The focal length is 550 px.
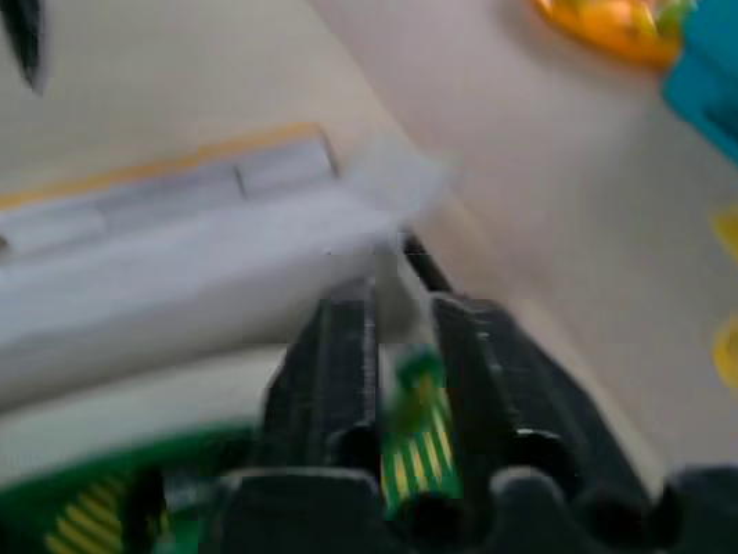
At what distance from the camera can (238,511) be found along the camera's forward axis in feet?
0.185

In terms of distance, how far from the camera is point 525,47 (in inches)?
13.19

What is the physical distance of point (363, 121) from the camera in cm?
28.0

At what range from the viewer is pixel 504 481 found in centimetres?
6.2

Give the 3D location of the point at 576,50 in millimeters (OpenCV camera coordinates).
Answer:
(128, -140, 335)

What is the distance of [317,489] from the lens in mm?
59

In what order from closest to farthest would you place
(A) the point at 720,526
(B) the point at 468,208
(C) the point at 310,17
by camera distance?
(A) the point at 720,526
(B) the point at 468,208
(C) the point at 310,17

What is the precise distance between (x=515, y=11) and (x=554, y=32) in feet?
0.105

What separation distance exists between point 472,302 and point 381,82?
24.4 centimetres

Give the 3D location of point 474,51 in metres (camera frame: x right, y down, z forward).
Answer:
(0.064, -0.136, 0.330)

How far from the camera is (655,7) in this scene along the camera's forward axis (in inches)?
12.94

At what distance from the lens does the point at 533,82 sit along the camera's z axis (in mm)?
315

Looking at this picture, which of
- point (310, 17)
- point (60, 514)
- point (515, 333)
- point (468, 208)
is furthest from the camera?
point (310, 17)

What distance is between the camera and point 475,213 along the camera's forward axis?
247mm

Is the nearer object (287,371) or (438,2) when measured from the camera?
(287,371)

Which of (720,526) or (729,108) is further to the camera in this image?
(729,108)

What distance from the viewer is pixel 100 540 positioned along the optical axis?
0.152 metres

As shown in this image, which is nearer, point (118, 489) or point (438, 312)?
point (438, 312)

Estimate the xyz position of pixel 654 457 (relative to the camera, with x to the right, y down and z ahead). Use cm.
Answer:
(9.8, 6.2, 18.5)

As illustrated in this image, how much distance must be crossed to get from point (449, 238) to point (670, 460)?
0.383 feet

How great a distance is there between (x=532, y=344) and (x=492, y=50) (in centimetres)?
29.8

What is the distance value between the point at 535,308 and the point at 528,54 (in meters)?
0.190

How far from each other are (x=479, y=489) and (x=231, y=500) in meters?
0.029
